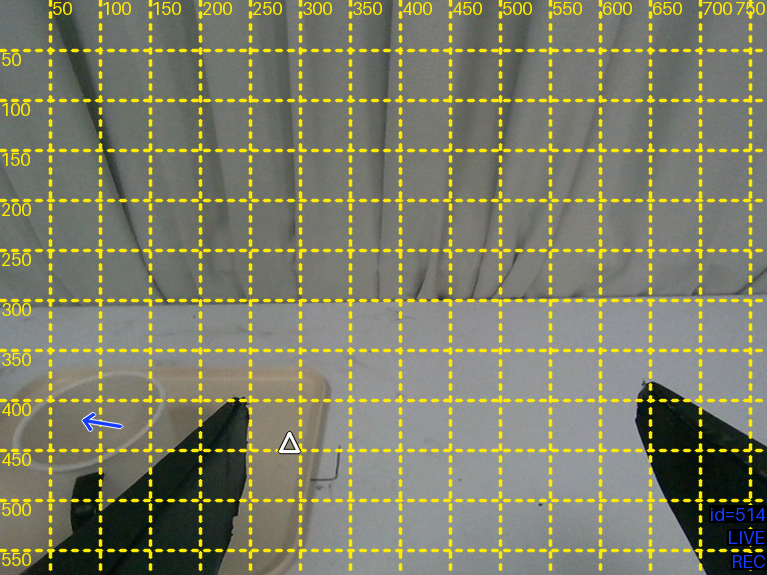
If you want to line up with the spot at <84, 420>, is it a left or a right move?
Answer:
Left, that's it.
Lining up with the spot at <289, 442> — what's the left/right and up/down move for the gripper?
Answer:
The offset is 4 inches to the left and 10 inches down.
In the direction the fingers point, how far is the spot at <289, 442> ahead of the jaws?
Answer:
I'd say 9 inches.
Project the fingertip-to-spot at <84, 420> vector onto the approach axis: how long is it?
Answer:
Looks like 8 inches.
